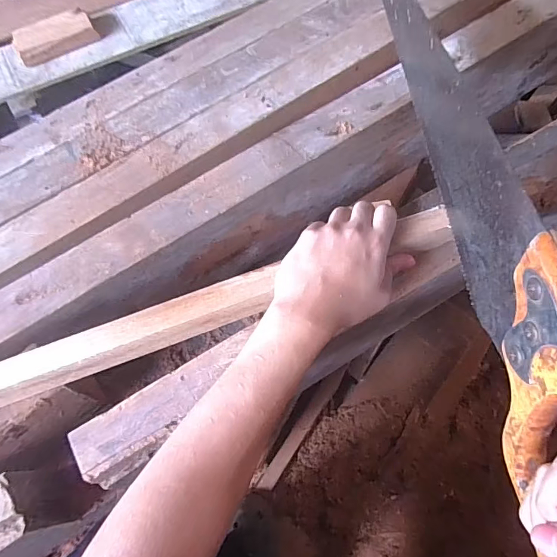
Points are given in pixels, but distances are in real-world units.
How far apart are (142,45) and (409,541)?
3.051 feet

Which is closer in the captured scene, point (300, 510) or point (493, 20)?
point (493, 20)

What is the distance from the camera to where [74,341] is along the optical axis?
0.355m

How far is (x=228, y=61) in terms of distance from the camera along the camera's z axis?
0.513 meters

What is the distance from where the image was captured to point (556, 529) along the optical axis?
0.196 metres

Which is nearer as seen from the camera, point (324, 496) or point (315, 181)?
point (315, 181)

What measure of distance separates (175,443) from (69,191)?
12.07 inches

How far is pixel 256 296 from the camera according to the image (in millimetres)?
354

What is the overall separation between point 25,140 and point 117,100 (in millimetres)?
107

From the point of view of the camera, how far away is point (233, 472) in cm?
26.6

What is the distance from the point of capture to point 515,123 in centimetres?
88.5

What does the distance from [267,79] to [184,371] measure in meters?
0.338

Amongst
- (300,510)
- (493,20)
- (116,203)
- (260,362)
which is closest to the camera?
(260,362)

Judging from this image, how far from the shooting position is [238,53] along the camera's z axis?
517mm

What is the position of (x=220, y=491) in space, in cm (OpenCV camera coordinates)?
(-3.4, 13.1, 26.0)

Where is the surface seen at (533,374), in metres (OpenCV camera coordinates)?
(0.145, 0.055, 0.224)

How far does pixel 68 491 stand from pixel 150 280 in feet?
0.668

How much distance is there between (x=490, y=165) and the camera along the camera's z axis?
0.860 ft

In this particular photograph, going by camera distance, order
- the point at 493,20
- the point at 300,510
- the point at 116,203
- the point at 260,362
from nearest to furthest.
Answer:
the point at 260,362 → the point at 116,203 → the point at 493,20 → the point at 300,510

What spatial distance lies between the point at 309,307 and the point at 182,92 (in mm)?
326

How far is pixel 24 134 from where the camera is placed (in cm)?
49.8

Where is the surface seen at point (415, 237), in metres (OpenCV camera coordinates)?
(0.121, -0.035, 0.356)
